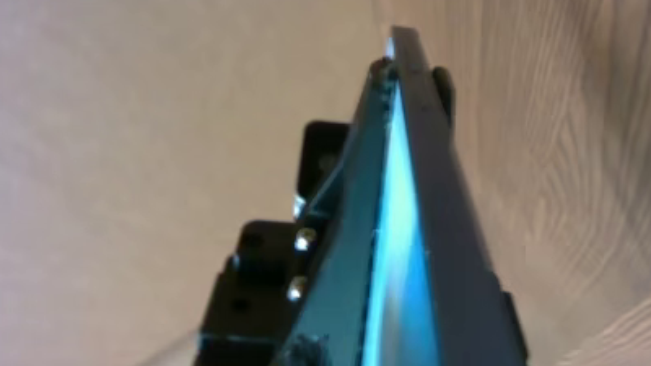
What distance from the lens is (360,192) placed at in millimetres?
125

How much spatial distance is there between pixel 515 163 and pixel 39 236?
465mm

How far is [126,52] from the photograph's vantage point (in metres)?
0.447

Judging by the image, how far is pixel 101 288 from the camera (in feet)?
2.219

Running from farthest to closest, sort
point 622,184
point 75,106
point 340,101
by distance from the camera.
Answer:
point 340,101
point 75,106
point 622,184

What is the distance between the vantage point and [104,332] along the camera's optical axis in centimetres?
75.3

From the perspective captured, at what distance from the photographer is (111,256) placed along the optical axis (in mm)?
639

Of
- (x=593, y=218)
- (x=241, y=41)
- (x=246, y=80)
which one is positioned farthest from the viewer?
(x=246, y=80)

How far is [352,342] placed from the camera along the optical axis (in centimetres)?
13.0

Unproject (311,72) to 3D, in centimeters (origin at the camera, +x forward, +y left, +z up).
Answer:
(57.4, 1.3, 11.9)

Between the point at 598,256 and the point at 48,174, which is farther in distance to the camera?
the point at 48,174

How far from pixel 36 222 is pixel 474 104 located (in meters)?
0.427

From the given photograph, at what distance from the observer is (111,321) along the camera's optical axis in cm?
74.1

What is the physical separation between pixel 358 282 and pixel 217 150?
484mm

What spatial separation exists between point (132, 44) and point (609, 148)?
1.211 feet

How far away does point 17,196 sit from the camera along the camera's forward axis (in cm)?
50.5

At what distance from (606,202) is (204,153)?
0.403 m

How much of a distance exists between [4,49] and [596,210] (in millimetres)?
445

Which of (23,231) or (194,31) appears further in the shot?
(23,231)

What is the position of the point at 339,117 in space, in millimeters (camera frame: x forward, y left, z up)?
(658, -19, 81)

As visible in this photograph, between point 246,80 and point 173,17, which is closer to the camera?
point 173,17

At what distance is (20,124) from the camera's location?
45.0cm

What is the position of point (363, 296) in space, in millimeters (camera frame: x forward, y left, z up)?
(129, -10, -28)
